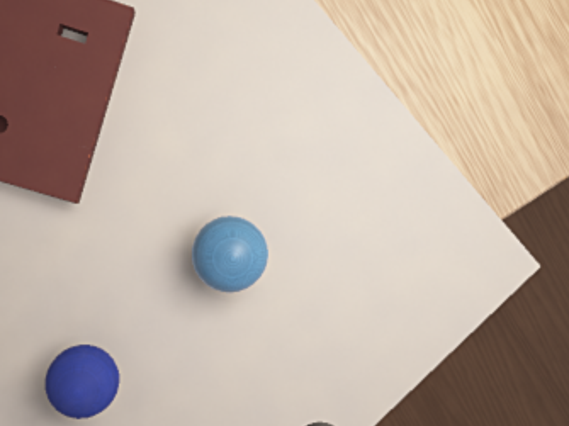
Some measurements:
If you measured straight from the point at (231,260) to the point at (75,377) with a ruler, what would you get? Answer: About 10.2 cm
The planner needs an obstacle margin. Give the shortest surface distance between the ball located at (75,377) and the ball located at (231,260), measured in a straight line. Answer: About 6.6 cm
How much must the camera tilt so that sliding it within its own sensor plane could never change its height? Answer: About 10 deg
